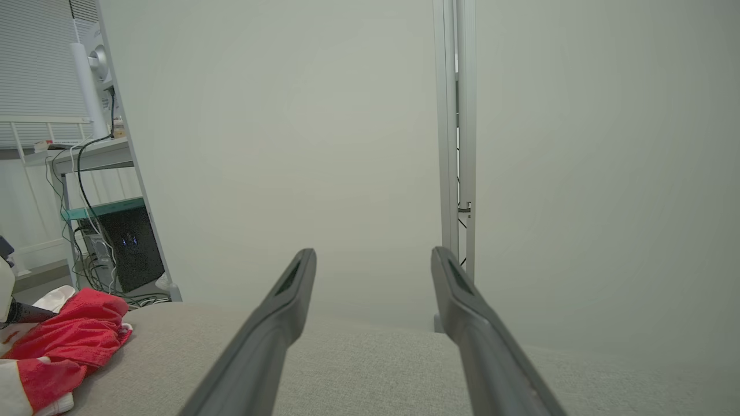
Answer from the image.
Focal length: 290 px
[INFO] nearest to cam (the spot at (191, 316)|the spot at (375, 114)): the spot at (191, 316)
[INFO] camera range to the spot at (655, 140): 44.2 cm
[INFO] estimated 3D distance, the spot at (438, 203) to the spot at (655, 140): 36.8 cm
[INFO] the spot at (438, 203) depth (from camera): 59.9 cm
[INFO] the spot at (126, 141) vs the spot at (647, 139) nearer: the spot at (647, 139)
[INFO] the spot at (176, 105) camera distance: 78.6 cm
